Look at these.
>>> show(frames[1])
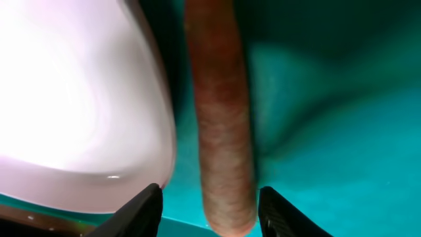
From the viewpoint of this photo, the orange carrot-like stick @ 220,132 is 7.1 cm away.
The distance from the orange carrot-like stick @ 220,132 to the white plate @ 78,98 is 7.4 cm.
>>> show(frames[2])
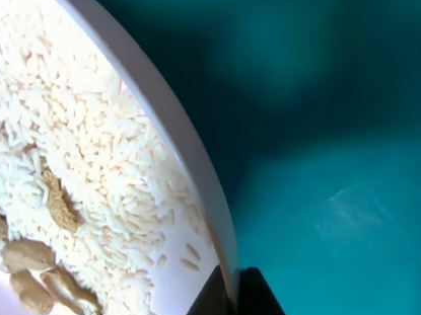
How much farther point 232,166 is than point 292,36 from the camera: 2.6 cm.
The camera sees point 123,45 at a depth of 8.4 cm.
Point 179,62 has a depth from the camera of 11.7 cm.
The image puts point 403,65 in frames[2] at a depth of 8.9 cm.
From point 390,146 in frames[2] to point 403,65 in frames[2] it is 2.5 cm.
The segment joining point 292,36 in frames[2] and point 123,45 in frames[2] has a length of 5.0 cm.
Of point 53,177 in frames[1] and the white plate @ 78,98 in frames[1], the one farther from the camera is point 53,177 in frames[1].
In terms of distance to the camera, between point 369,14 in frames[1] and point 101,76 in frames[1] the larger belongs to point 101,76 in frames[1].
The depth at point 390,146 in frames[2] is 9.9 cm.
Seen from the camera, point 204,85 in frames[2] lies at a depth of 11.7 cm.
